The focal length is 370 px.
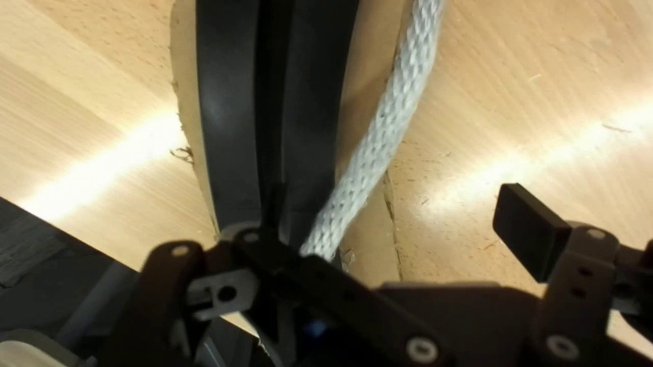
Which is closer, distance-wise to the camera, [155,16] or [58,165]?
[155,16]

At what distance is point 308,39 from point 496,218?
0.349 feet

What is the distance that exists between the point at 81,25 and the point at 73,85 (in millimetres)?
43

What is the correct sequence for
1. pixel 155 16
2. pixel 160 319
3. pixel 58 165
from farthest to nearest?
pixel 58 165
pixel 155 16
pixel 160 319

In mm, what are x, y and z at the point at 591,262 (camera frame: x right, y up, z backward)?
(67, -20, -95)

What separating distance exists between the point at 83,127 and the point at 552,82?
315mm

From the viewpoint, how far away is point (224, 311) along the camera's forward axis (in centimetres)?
11.6

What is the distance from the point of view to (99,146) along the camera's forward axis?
27.8 centimetres

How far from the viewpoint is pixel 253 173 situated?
175mm

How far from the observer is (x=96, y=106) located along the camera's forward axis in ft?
0.85

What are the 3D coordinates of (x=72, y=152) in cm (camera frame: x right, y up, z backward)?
(-19.3, 2.5, -28.3)

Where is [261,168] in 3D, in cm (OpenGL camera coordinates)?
(-3.1, 0.8, -17.4)

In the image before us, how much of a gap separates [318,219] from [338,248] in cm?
3.4

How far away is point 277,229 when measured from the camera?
12.6cm

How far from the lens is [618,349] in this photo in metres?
0.08

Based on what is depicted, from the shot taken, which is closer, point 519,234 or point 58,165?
point 519,234

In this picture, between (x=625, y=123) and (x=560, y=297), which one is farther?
(x=625, y=123)

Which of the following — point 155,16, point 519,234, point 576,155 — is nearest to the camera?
point 519,234

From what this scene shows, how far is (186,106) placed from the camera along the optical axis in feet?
0.59

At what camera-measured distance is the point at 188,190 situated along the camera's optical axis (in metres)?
0.29

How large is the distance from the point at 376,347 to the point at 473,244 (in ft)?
0.81

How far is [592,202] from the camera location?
263 millimetres

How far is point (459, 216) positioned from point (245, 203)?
168 millimetres
